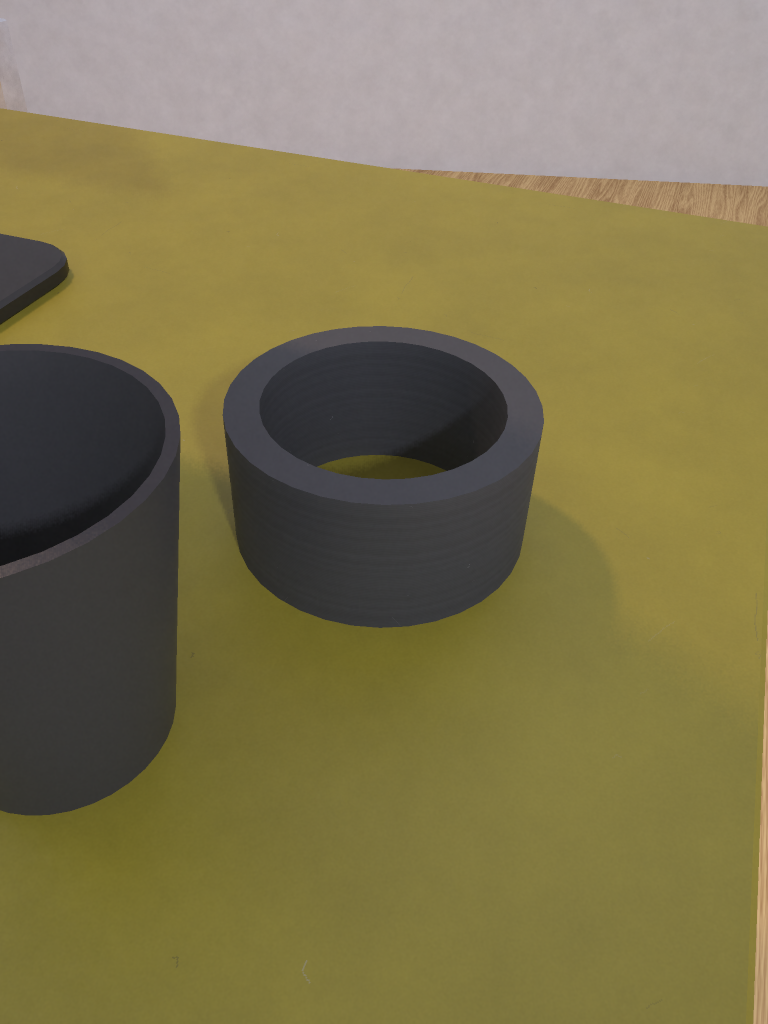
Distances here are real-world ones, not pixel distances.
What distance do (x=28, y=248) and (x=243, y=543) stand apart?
0.253 meters

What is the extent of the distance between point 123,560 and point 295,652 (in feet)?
0.311

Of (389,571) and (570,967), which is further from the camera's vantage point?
(389,571)

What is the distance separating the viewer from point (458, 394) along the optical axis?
0.293 metres

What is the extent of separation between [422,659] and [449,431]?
9.2 cm

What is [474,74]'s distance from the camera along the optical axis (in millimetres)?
2774

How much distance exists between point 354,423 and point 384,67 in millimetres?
2839

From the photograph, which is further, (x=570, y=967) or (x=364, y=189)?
(x=364, y=189)

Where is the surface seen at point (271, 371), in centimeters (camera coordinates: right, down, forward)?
(-3.6, -4.5, 27.5)

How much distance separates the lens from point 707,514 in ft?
0.989

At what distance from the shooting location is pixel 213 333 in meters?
0.390

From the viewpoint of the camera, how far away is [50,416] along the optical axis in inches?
8.25

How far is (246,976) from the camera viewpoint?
18.1 cm

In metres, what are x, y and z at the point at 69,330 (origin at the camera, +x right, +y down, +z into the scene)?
(-0.143, -0.082, 0.388)

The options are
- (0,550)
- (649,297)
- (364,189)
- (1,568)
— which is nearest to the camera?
(1,568)

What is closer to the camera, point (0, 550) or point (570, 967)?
point (570, 967)

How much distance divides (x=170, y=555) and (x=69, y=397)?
0.171ft

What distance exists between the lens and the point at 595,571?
0.278 metres

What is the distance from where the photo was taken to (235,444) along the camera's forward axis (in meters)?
0.244

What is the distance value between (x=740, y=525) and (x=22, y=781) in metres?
0.237

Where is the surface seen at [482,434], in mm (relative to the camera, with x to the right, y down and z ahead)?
(33, -26, 290)

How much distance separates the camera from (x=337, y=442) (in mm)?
315

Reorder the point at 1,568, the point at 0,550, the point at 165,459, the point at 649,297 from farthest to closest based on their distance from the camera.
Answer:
1. the point at 649,297
2. the point at 0,550
3. the point at 165,459
4. the point at 1,568
